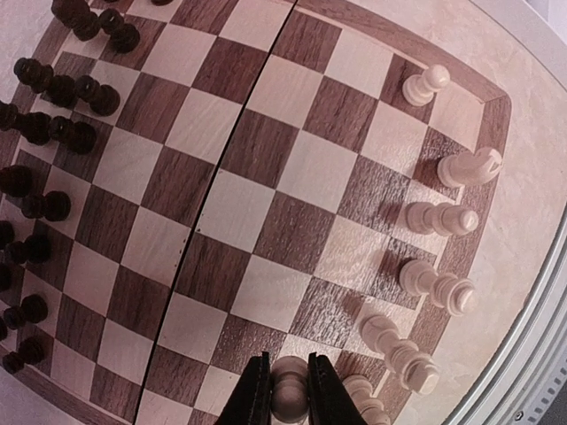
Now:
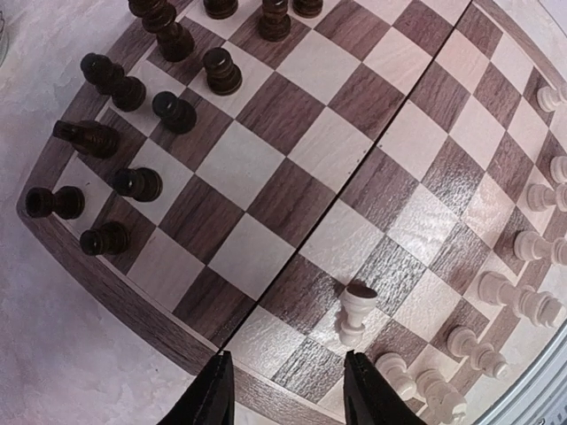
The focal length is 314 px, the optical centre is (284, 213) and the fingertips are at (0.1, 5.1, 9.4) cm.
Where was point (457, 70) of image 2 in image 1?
[277, 106]
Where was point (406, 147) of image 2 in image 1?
[227, 222]
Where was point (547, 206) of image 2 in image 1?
[431, 232]
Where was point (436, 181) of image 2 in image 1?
[270, 249]
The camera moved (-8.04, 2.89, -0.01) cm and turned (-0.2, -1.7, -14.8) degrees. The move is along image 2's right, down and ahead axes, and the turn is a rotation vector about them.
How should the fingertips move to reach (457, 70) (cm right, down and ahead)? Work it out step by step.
Same point in image 1: (277, 106)
Lens distortion: too large to triangulate
Depth ≈ 14.0 cm
Right of the camera ≈ 9.4 cm
Down from the camera ≈ -7.7 cm
Offset = (right, down, depth) - fingertips = (9.4, -7.7, 14.0) - (0.1, 5.1, 9.4) = (9.3, -12.8, 4.6) cm
Between the fingers? no
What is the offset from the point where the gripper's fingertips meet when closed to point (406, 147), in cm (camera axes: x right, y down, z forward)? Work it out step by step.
Same point in image 1: (227, 222)
Lens distortion: small
Corrected for the turn = (227, 222) rotated by (0.2, 1.7, 14.8) degrees = (236, 207)
Disparity in x = 236 - 406 = -170 px
Pixels from centre = 236 - 284 = -48 px
Depth = (focal length × move right - pixels from centre × move ahead) / disparity = (314 × (-8.04) - (-48) × (-0.01)) / (-170) = (-2524.56 - 0.48) / (-170) = -2525.04 / (-170) = 14.9 cm
Right of the camera ≈ 6.1 cm
Down from the camera ≈ -3.3 cm
Offset = (right, down, depth) - fingertips = (6.1, -3.3, 14.9) - (0.1, 5.1, 9.4) = (6.0, -8.4, 5.5) cm
Between the fingers? no
